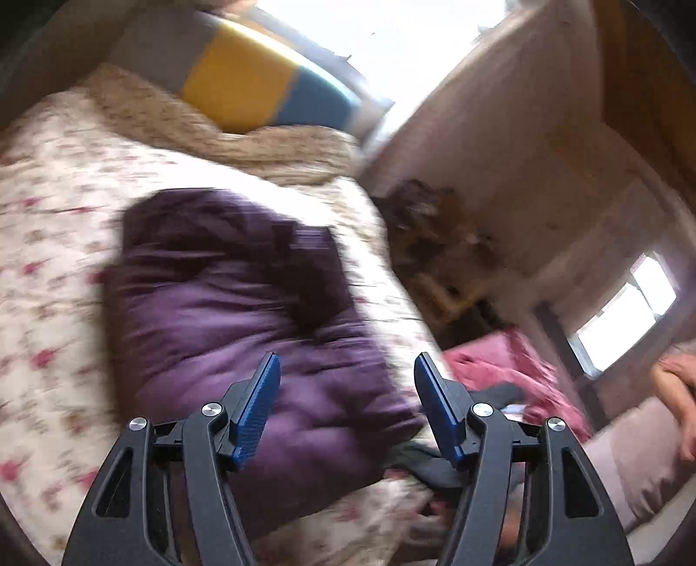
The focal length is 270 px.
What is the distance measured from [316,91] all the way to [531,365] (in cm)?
196.3

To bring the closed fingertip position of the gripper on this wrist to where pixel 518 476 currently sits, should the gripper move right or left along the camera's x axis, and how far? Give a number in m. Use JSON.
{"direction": "right", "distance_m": 0.189}

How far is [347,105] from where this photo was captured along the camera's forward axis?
3.373 ft

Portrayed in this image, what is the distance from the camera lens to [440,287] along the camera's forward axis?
1.807 meters

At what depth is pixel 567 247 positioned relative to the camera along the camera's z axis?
192.8 centimetres

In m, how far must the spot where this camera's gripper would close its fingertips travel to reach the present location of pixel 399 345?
0.450

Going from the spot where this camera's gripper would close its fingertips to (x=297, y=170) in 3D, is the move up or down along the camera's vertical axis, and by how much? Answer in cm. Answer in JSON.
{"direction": "up", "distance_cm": 53.1}

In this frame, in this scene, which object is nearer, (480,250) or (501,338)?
(501,338)

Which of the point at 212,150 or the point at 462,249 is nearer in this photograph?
the point at 212,150

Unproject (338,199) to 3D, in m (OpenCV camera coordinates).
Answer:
(-0.038, -0.377, 1.058)

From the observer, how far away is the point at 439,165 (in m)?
1.859

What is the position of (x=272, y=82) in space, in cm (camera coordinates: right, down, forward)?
(-28.1, -78.3, 75.0)

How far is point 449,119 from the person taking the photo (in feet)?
4.093

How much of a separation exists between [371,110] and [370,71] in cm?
25.0

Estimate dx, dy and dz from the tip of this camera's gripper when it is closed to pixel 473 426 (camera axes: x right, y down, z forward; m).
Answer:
(0.039, 0.007, -0.062)

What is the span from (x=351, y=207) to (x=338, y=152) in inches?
11.76

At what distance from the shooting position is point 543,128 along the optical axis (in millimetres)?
1645

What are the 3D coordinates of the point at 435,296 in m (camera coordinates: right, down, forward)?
(0.543, 0.031, 1.601)

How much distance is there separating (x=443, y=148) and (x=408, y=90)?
57.0 cm

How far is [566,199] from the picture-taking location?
188.6cm

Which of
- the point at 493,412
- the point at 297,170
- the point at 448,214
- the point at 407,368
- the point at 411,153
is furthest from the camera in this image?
the point at 448,214

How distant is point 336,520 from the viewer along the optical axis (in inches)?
8.65

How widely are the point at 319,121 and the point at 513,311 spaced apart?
2.411 meters

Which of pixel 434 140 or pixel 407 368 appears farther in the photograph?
pixel 434 140

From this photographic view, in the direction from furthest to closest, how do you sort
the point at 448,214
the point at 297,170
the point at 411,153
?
the point at 448,214
the point at 411,153
the point at 297,170

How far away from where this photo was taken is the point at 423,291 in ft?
5.358

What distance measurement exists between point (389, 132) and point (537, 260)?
1954 millimetres
